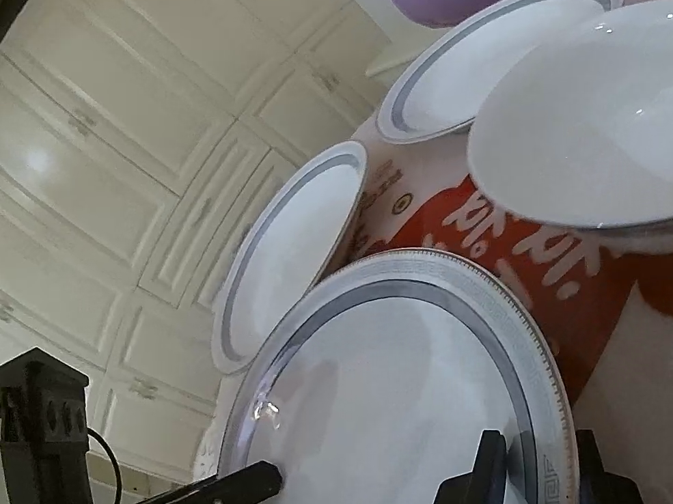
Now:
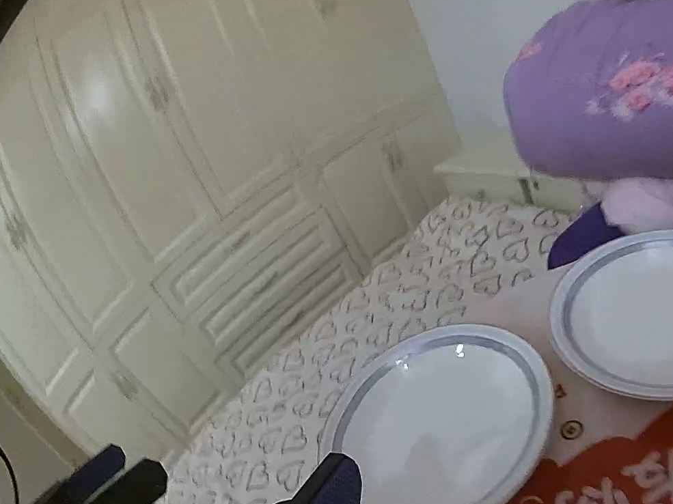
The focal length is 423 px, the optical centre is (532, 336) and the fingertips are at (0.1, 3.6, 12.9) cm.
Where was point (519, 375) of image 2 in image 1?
[358, 176]
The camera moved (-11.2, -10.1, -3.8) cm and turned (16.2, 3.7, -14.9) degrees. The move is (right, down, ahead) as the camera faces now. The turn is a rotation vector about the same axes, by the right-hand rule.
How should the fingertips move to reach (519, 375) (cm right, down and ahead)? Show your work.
Match in image 1: (358, 176)
Lens distortion: too large to triangulate
Depth by eye ≈ 33.7 cm
Right of the camera = (x − centre x) × depth / focal length = (519 − 532) × 33.7 / 423 = -1.0 cm
Down from the camera = (y − centre y) × depth / focal length = (375 − 336) × 33.7 / 423 = 3.1 cm
From the fingertips = (right, down, depth) − fingertips = (-1.0, 3.1, 33.7) − (0.1, 3.6, 12.9) = (-1.1, -0.5, 20.8) cm
Between the fingers? no
